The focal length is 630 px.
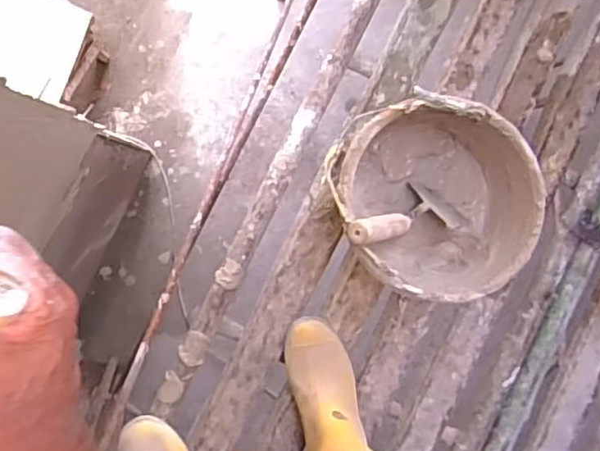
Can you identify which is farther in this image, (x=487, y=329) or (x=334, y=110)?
(x=334, y=110)

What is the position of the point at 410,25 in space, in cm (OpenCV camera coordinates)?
(17.7, -33.3, 104.1)

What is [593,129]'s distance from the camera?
112.1 centimetres

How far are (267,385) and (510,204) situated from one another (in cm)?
46.4

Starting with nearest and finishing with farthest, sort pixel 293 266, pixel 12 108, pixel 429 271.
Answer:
pixel 12 108 < pixel 429 271 < pixel 293 266

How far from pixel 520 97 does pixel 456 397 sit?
509 millimetres

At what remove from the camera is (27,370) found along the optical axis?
285mm

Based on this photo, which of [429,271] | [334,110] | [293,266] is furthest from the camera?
[334,110]

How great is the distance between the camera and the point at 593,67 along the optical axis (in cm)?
111.5

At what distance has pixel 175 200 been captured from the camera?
108.13 inches

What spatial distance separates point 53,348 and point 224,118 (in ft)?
8.457

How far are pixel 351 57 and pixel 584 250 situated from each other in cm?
51.5

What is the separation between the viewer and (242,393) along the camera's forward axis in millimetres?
1024

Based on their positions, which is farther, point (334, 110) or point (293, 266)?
point (334, 110)

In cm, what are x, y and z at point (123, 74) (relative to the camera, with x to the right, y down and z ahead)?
(-79.9, -68.2, 271.7)

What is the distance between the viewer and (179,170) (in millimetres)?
2765

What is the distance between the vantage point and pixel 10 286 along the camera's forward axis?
0.298 m

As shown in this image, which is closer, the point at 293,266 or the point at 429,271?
the point at 429,271

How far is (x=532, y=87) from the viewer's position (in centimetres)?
108.8

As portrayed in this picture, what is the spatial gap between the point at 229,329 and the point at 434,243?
14.18 inches

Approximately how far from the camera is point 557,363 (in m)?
1.125

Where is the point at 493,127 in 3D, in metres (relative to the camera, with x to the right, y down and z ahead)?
(0.259, -0.138, 0.884)

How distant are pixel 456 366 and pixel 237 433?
14.77 inches
